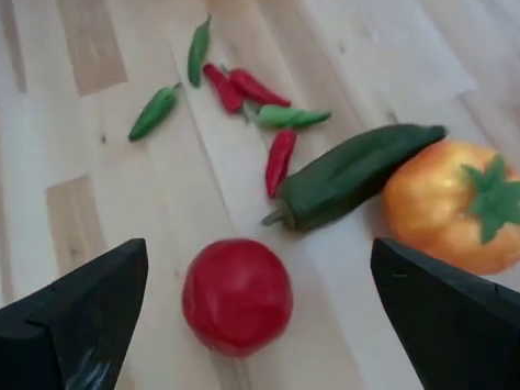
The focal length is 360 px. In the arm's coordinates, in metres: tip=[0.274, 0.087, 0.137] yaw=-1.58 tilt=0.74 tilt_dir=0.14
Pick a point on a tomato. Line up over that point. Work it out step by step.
Tomato: at (238, 298)
Where the gripper would land: (271, 289)
Error right in the picture ≈ -0.017 m
Error up in the picture ≈ -0.004 m
Picture right, in the arm's axes = (cos(yaw), sin(yaw)) = (cos(-1.58), sin(-1.58)) = (-0.009, -1.000)
Picture up, in the arm's axes = (-sin(yaw), cos(yaw)) = (1.000, -0.009)
Move = error right × picture right + error up × picture up = -0.017 × (-0.009, -1.000) + (-0.004) × (1.000, -0.009) = (-0.004, 0.017) m
Goal = tip + move = (0.274, 0.087) + (-0.004, 0.017) = (0.270, 0.104) m
Length of the move = √((-0.004)² + 0.017²) = 0.017 m
Lined up before moving (within 0.02 m)? 0.017 < 0.02, so yes
